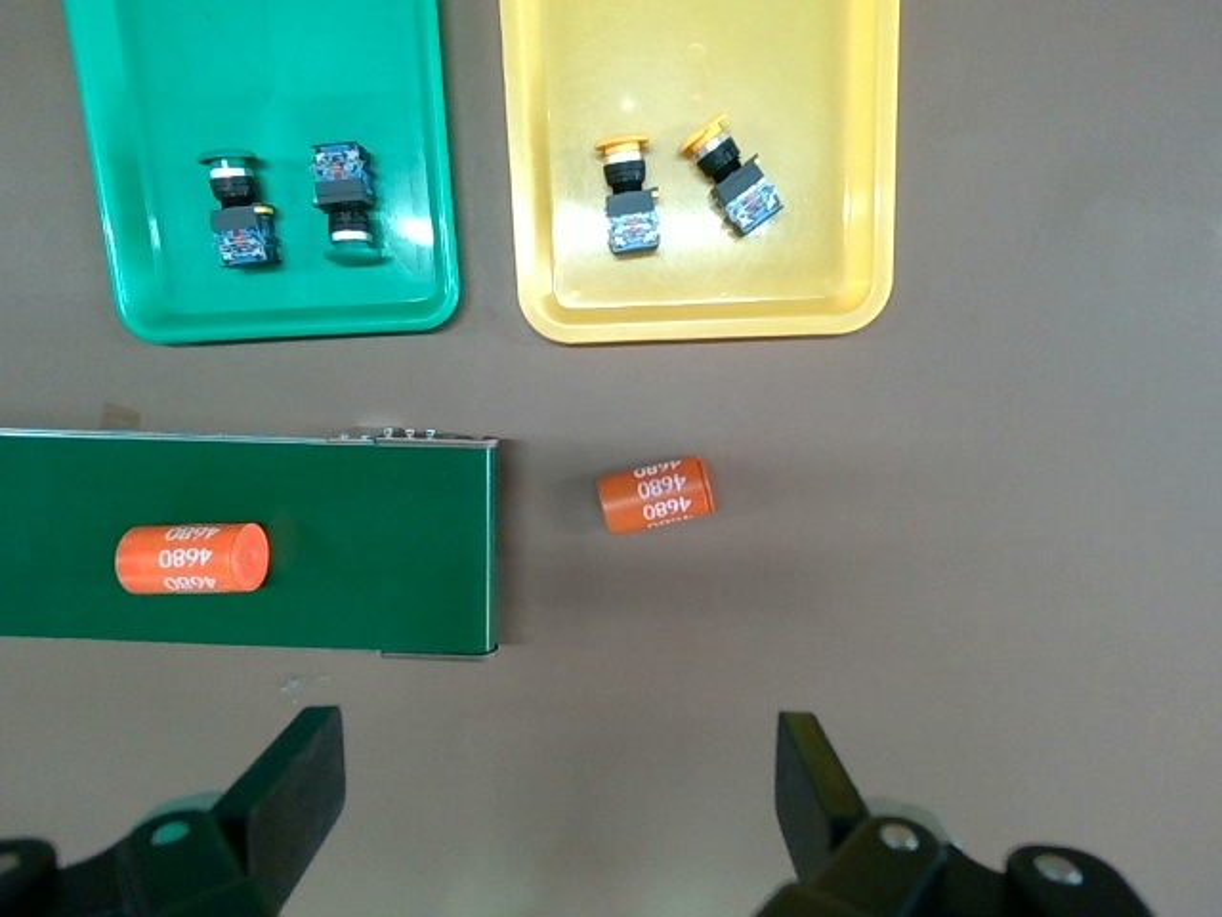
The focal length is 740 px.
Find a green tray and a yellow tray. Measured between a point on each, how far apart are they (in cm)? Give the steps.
Green tray: pixel (184, 77), depth ≈ 52.6 cm
Yellow tray: pixel (799, 71), depth ≈ 51.7 cm
Gap across the image ≈ 43.9 cm
Depth gap = 52.6 - 51.7 = 0.9 cm
Straight-line distance = √(gap across the image² + depth gap²) = √(43.9² + 0.9²) = 43.9 cm
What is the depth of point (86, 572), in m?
0.52
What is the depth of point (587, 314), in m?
0.55
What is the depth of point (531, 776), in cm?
62.1
